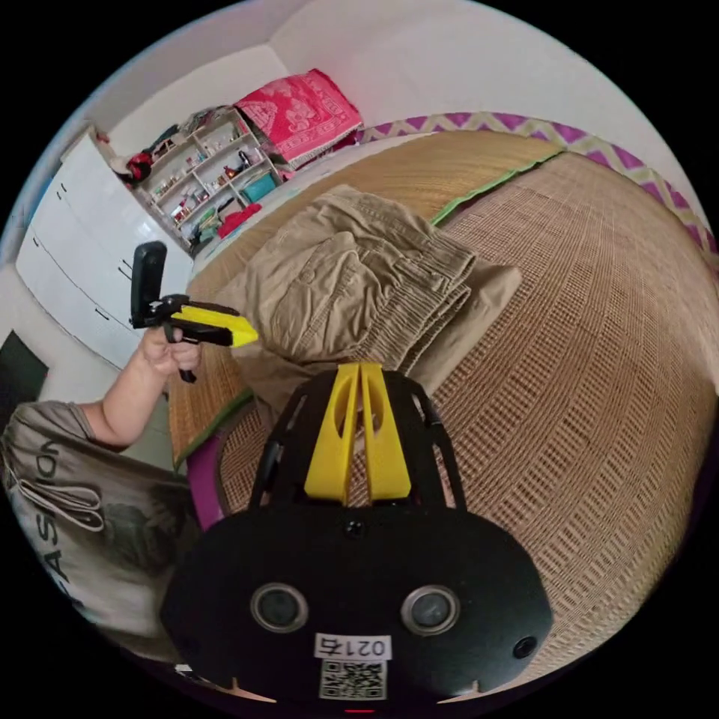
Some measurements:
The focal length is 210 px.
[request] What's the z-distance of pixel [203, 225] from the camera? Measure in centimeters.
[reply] ~238.2 cm
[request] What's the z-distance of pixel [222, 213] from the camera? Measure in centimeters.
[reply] ~253.3 cm
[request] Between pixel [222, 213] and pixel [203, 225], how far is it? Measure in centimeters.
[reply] ~39.0 cm
